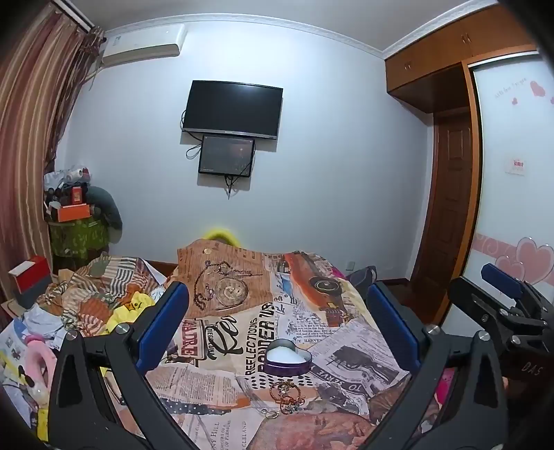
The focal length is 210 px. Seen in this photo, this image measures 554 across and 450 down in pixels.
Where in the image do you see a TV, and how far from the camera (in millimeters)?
(233, 109), 1422 millimeters

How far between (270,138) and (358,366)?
1532 millimetres

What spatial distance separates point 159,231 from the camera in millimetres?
1567

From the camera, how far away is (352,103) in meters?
1.638

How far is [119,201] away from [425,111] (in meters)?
3.247

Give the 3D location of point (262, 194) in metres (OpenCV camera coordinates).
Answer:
(-0.115, -0.224, 1.674)

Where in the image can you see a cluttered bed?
(87, 308)

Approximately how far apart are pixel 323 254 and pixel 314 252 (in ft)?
0.321

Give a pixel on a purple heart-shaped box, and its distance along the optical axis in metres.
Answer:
[286, 358], 0.381 metres

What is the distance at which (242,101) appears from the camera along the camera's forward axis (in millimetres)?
1422

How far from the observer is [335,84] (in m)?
1.576

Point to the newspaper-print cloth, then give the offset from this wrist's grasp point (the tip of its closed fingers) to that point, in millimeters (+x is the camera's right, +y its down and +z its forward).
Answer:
[346,346], offset (175, 277, 320)

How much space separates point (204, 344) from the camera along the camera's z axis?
0.420m

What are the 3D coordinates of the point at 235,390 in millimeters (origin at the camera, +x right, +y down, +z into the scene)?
(-77, 308, 294)

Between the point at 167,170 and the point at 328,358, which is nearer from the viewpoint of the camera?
the point at 328,358

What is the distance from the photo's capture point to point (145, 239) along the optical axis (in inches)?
61.16

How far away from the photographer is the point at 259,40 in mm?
1369

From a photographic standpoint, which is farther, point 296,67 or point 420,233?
point 420,233

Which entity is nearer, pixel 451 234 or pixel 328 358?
pixel 328 358

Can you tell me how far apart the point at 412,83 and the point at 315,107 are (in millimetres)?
963

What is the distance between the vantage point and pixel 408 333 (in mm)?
66
